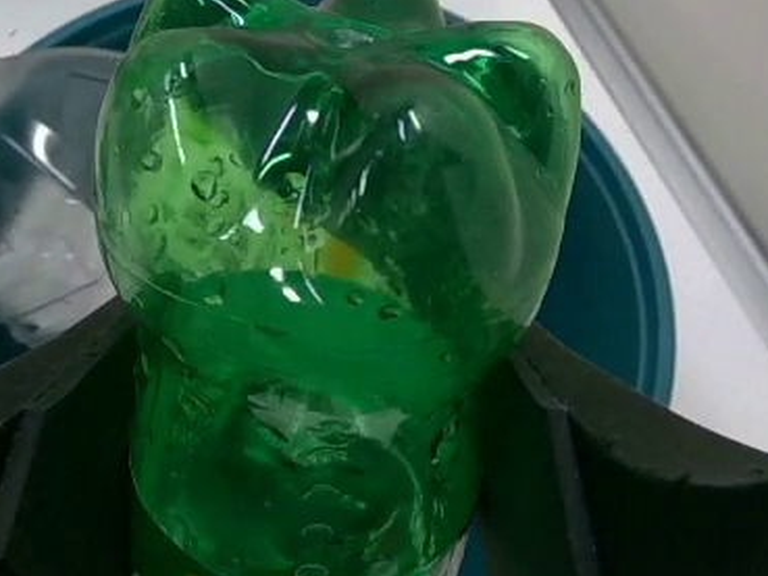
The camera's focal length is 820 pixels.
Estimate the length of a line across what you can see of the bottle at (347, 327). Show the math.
Real size ≈ 4.8 cm
Endpoints: (140, 327), (525, 327)
Apparent size = 525 - 140 = 385 px
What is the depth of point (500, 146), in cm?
9.3
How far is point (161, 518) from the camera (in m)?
0.11
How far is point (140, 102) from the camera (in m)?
0.09
